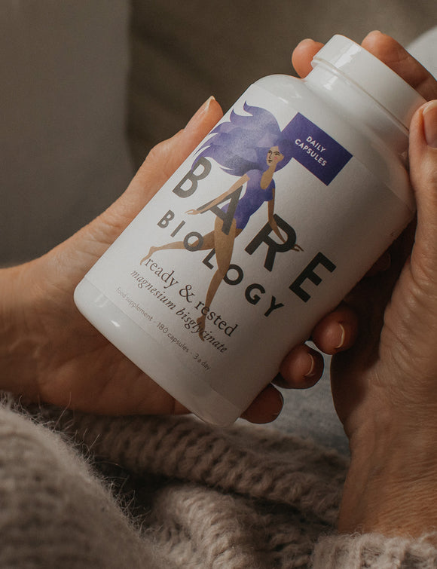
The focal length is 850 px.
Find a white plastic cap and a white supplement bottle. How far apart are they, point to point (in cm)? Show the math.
White plastic cap: pixel (371, 78), depth ≈ 32.1 cm
White supplement bottle: pixel (258, 231), depth ≈ 32.4 cm
Gap in the image plane ≈ 7.2 cm
Depth gap = 32.4 - 32.1 = 0.3 cm
Distance = √(gap in the image plane² + depth gap²) = √(7.2² + 0.3²) = 7.2 cm
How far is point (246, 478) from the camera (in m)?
0.39
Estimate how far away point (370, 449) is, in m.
0.38
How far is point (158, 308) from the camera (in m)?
0.33
